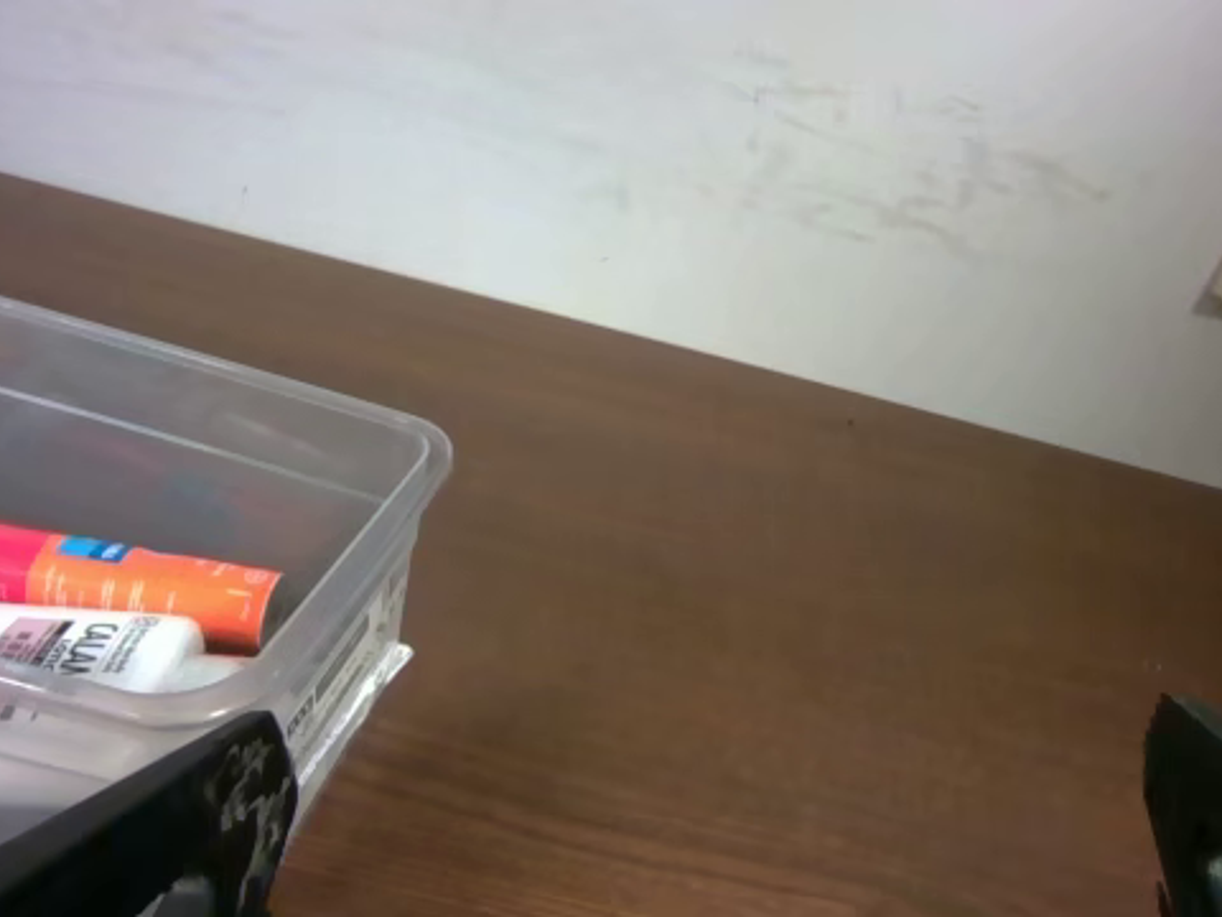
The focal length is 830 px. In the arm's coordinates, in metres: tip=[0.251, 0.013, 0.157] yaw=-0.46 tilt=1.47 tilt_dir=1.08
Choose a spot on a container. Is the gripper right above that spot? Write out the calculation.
Container: pixel (62, 429)
Where the gripper would land: below the image
Error right in the image: about -0.197 m
Error up in the image: about 0.185 m
Image right, in the arm's axes = (cos(yaw), sin(yaw)) = (cos(-0.46), sin(-0.46)) = (0.896, -0.444)
Image up, in the arm's axes = (-sin(yaw), cos(yaw)) = (0.444, 0.896)
Move = error right * image right + error up * image up = -0.197 * (0.896, -0.444) + 0.185 * (0.444, 0.896) = (-0.094, 0.253) m
Goal = tip + move = (0.251, 0.013) + (-0.094, 0.253) = (0.157, 0.266) m
Distance to move = sqrt((-0.094)^2 + 0.253^2) = 0.270 m
Lined up (within 0.02 m)? 0.270 >= 0.02, so no
